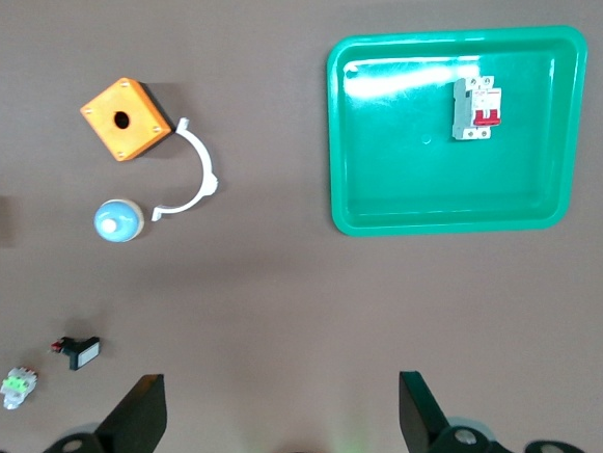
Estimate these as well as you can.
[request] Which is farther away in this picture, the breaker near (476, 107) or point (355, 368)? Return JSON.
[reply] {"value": "point (355, 368)"}
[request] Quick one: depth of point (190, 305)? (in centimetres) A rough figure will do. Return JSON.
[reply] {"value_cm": 63}
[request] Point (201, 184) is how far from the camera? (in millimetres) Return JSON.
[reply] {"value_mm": 585}
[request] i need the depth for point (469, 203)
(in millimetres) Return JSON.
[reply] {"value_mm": 579}
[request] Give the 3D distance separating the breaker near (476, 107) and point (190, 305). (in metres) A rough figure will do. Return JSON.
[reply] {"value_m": 0.49}
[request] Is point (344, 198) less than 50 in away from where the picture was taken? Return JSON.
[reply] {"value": true}
